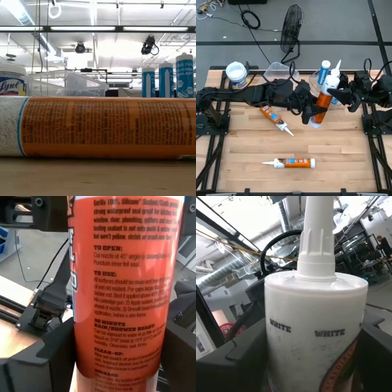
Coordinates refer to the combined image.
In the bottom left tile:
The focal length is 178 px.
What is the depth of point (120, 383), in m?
0.081
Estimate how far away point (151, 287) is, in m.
0.069
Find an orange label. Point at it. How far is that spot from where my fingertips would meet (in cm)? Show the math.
Where the fingertips would meet: pixel (116, 326), depth ≈ 11.0 cm
Orange label: pixel (125, 282), depth ≈ 6.7 cm
Ahead = object depth − fingertip depth = 6.7 − 11.0 = -4.3 cm
Right of the fingertips ≈ -0.1 cm
Down from the fingertips ≈ -2.4 cm
Distance = √(ahead² + right² + down²) = √((-4.3)² + (-0.1)² + (-2.4)²) = 4.9 cm
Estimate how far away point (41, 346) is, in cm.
6.8
